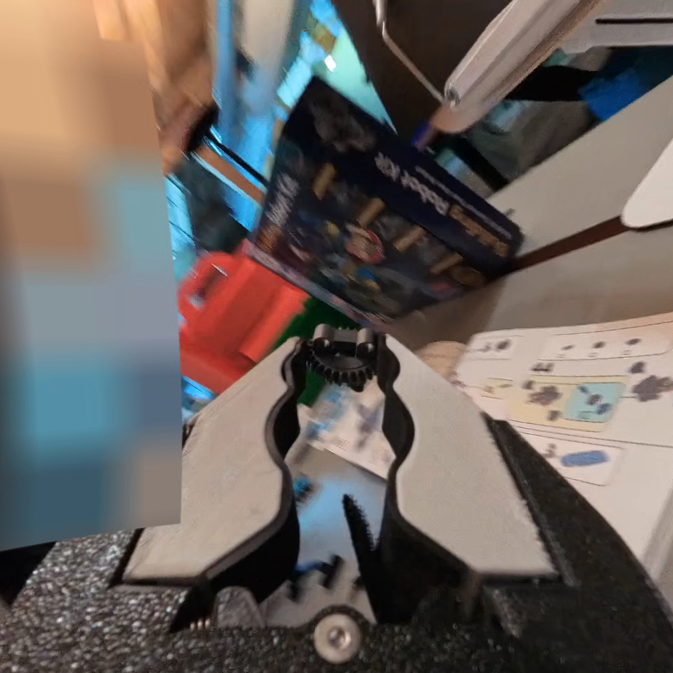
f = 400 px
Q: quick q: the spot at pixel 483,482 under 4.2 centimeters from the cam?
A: nope
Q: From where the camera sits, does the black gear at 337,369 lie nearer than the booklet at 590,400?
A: yep
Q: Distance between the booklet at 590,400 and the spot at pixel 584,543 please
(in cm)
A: The distance is about 15.0 centimeters.
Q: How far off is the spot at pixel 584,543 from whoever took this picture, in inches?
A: Somewhere near 2.5 inches.
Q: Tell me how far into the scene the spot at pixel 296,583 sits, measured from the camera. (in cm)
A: About 31.8 centimeters from the camera.
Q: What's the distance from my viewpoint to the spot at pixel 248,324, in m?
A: It's roughly 0.858 meters from the lens.
